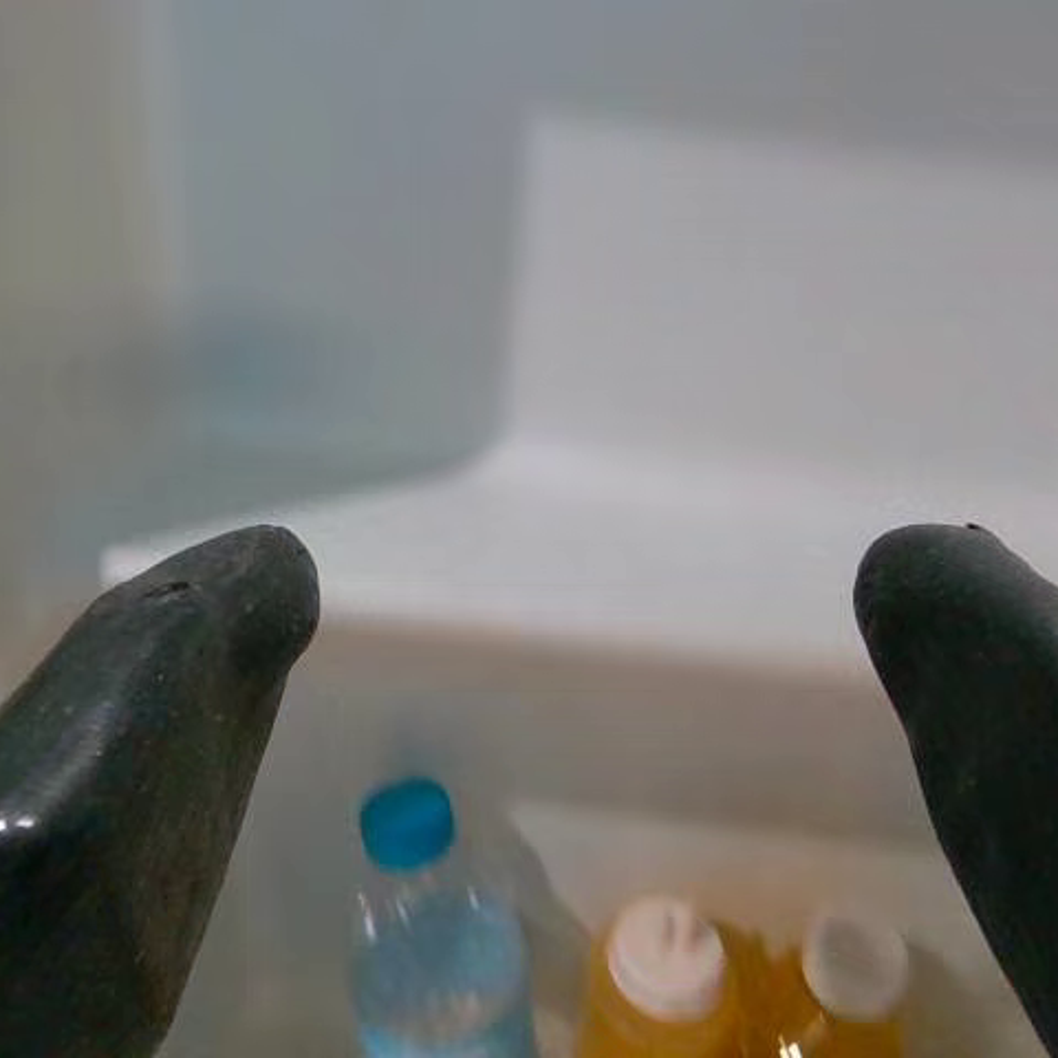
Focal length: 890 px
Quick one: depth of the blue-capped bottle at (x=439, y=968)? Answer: 27.7 centimetres
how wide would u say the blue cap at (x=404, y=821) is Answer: 2.9 centimetres
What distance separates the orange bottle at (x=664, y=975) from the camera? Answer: 27.5 centimetres
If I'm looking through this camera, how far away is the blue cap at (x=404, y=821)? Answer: 27.1 centimetres
